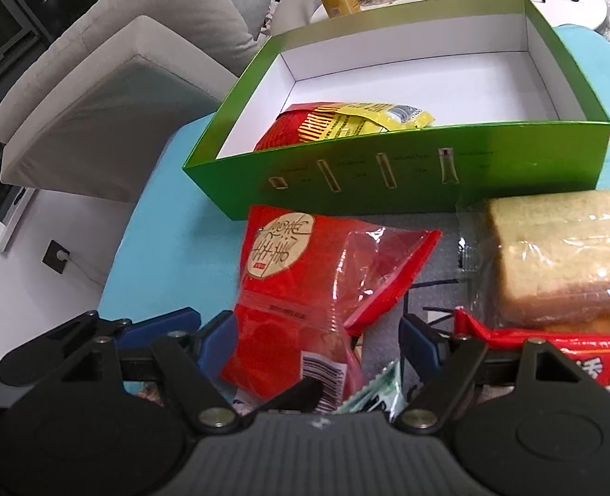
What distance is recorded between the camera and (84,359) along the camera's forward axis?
7.4 centimetres

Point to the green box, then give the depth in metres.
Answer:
[407, 178], 0.193 metres

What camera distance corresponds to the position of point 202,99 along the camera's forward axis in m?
0.444

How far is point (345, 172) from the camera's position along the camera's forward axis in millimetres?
203

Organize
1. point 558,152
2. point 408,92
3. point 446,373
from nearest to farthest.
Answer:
1. point 446,373
2. point 558,152
3. point 408,92

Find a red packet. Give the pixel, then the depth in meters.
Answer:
(283,132), 0.259 meters

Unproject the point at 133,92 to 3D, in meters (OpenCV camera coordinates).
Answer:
(-0.230, -0.204, 0.384)

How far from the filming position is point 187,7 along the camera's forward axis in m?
0.381

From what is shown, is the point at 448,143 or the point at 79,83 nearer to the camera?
the point at 448,143

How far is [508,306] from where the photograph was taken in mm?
129

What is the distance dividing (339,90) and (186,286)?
0.249 m

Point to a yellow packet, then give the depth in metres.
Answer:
(370, 116), 0.233 metres

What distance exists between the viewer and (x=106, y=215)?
1.140 meters

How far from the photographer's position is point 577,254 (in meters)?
0.123

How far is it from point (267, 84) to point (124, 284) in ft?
0.840

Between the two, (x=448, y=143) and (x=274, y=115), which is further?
(x=274, y=115)

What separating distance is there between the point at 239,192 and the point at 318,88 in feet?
0.596

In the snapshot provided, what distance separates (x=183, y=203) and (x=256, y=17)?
0.512m

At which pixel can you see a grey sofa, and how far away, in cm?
(130, 81), 35.7 cm

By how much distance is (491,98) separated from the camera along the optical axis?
0.795 ft

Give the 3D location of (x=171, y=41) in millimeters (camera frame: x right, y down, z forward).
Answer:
(-180, -270, 373)
